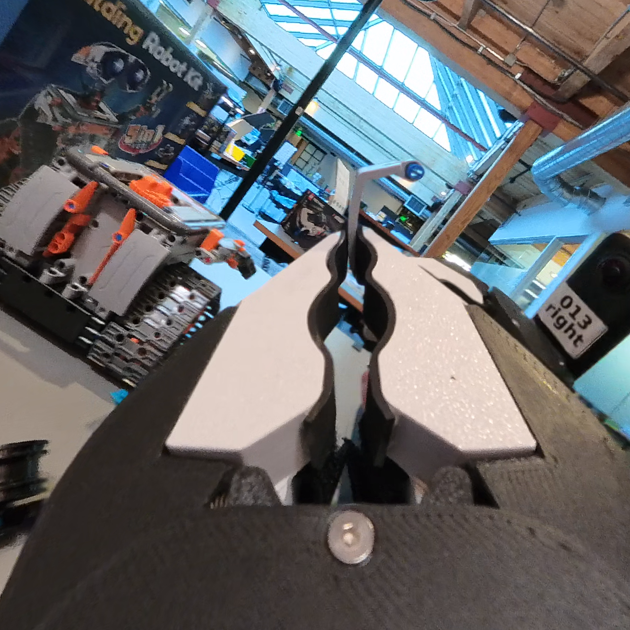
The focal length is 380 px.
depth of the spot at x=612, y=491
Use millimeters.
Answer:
56
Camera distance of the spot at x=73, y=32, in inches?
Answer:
11.8
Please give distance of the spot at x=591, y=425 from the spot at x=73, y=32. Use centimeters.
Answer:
41.4
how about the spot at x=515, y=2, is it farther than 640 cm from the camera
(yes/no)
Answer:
no
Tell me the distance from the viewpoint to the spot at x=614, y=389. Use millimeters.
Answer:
3238
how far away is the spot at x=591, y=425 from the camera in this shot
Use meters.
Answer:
0.065
